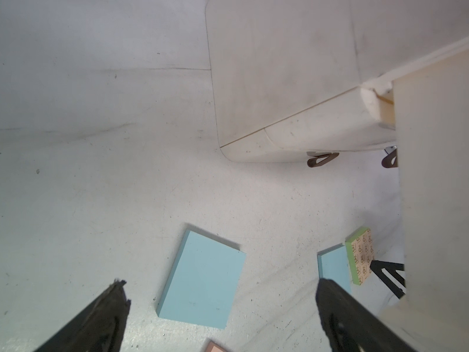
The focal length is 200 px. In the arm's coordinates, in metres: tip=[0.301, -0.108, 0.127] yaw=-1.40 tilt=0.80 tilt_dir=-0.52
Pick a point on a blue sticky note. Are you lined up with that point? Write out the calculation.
Blue sticky note: pixel (199, 292)
Going straight down, the gripper lands at: (152, 245)
Error right in the image ≈ 0.046 m
Error up in the image ≈ -0.047 m
Image right, in the arm's axes = (cos(yaw), sin(yaw)) = (cos(-1.40), sin(-1.40)) = (0.170, -0.985)
Image up, in the arm's axes = (-sin(yaw), cos(yaw)) = (0.985, 0.170)
Move = error right · image right + error up · image up = 0.046 · (0.170, -0.985) + (-0.047) · (0.985, 0.170) = (-0.038, -0.053) m
Goal = tip + move = (0.301, -0.108) + (-0.038, -0.053) = (0.263, -0.161) m
Distance to move = √((-0.038)² + (-0.053)²) = 0.065 m
Lined up (within 0.02 m)? 0.065 ≥ 0.02, so no
